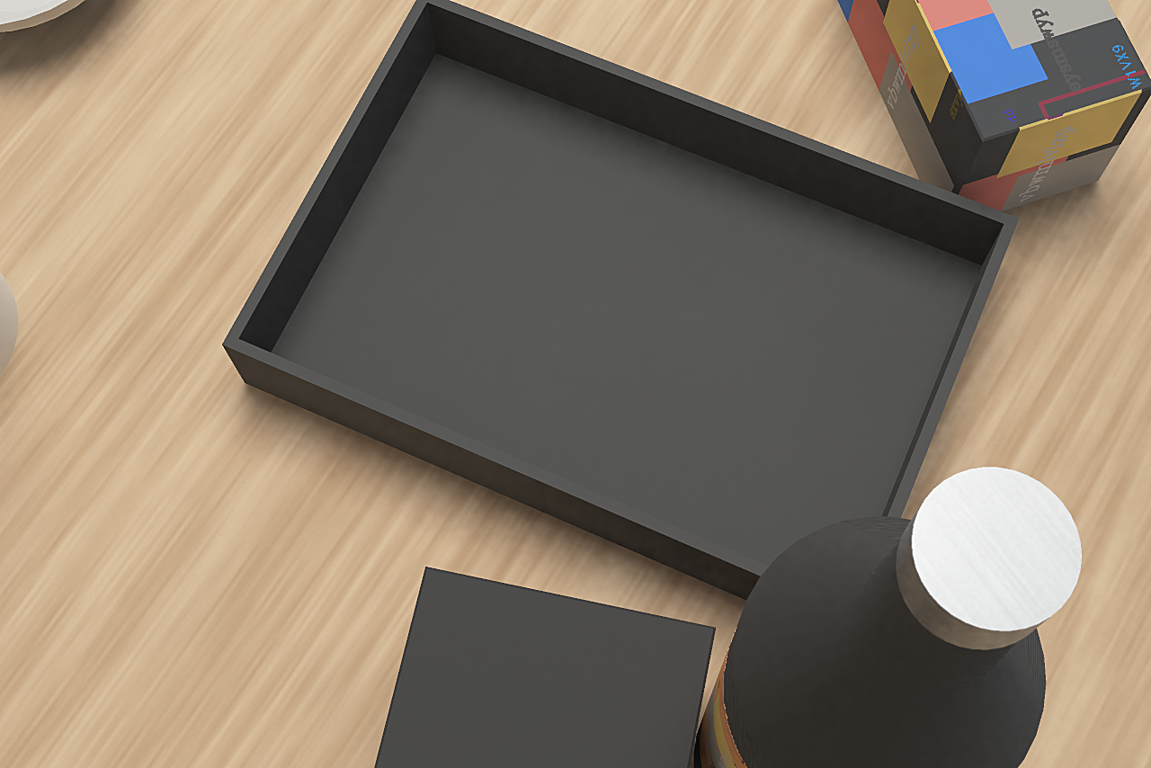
* **viewer distance to the bottle seen at (900,637):** 32 cm
* **viewer distance to the spot at (1101,149):** 62 cm
* **viewer distance to the spot at (853,33):** 67 cm
* **viewer distance to the tray seen at (620,299):** 63 cm
* **viewer distance to the spot at (1022,747):** 38 cm
* **viewer distance to the spot at (912,286):** 63 cm
* **the spot at (943,237) distance from lens:** 63 cm
* **the spot at (443,11) z distance from camera:** 64 cm
